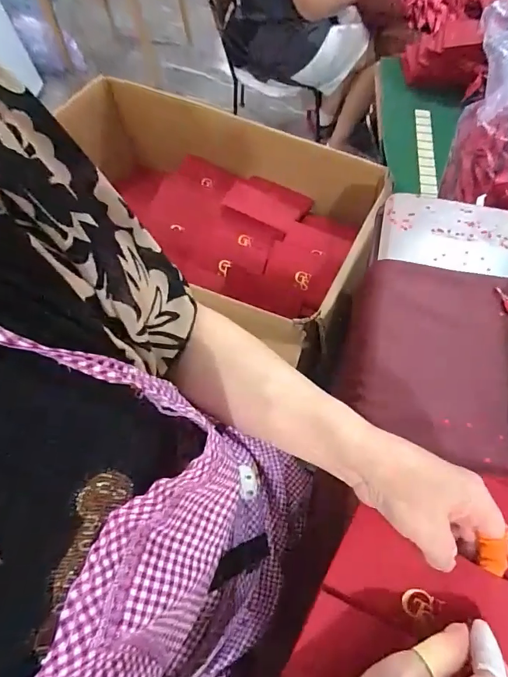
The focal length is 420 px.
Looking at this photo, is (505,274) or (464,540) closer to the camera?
(464,540)

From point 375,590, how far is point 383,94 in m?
1.325

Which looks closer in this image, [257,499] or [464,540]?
[464,540]

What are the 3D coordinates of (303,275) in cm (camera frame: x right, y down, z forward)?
(10.1, -10.7, 75.2)

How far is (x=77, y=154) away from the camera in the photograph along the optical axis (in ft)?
0.844

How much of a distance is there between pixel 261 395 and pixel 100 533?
140mm

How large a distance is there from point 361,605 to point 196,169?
2.989ft

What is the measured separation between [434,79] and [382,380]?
41.32 inches

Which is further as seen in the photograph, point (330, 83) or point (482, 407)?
point (330, 83)

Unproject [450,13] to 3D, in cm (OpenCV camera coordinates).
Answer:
(62.5, -99.7, 126.9)

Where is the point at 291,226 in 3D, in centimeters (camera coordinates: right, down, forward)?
(8.6, -20.8, 81.3)

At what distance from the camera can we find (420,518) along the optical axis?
24.5cm

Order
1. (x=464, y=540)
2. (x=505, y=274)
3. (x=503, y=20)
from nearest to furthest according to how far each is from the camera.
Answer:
(x=464, y=540), (x=505, y=274), (x=503, y=20)

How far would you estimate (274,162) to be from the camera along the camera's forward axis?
88.5 centimetres

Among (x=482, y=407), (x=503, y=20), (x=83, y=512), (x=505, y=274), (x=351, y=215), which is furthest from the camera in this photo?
(x=351, y=215)

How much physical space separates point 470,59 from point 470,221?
0.749 meters

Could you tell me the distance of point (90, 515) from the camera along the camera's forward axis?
22.9 cm

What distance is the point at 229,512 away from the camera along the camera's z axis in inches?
12.02

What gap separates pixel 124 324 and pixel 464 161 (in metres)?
0.638

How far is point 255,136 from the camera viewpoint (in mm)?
861

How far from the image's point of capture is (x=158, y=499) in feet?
0.813

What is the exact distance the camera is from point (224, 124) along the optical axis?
2.922 ft

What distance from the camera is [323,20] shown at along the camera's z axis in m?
1.396
